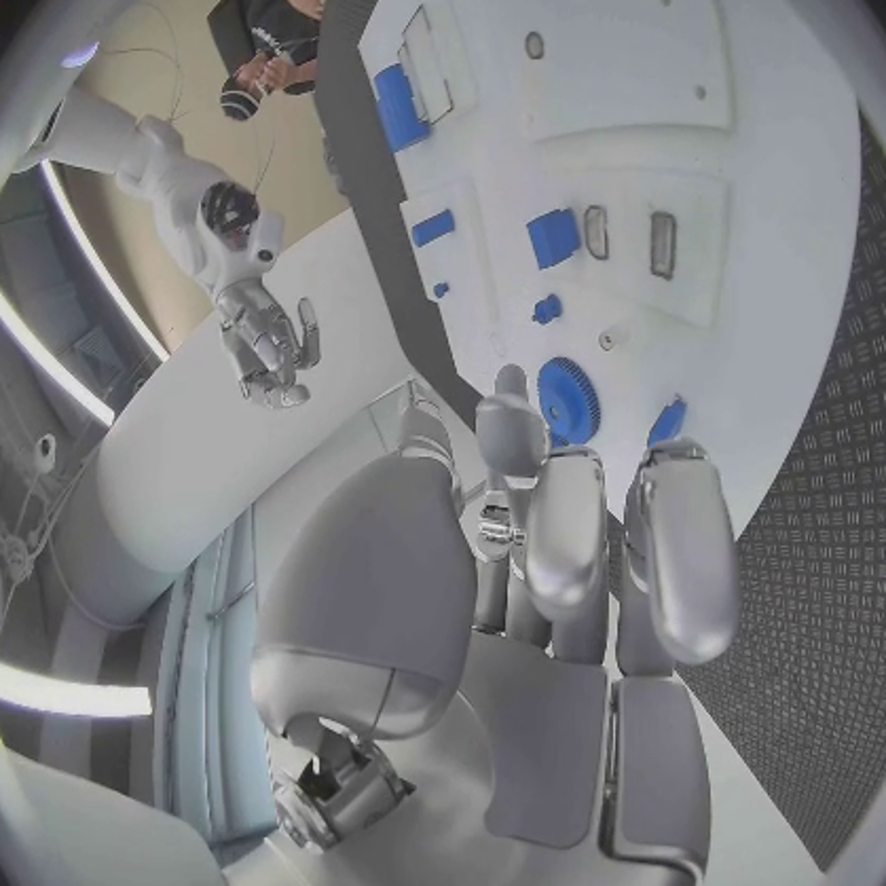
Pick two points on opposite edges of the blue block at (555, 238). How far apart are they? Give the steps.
True size ≈ 2.1 cm
Edge pixels: (548, 214), (563, 261)
Apparent size = √((563 - 548)² + (261 - 214)²) = 49 px
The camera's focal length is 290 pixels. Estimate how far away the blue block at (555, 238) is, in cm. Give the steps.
Depth = focal length × true size / apparent size = 290 × 2.1 / 49 = 12.4 cm
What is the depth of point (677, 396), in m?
0.126
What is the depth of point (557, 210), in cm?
12.0
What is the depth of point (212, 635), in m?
1.522
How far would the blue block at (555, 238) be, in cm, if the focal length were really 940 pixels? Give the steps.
Depth = focal length × true size / apparent size = 940 × 2.1 / 49 = 40.3 cm
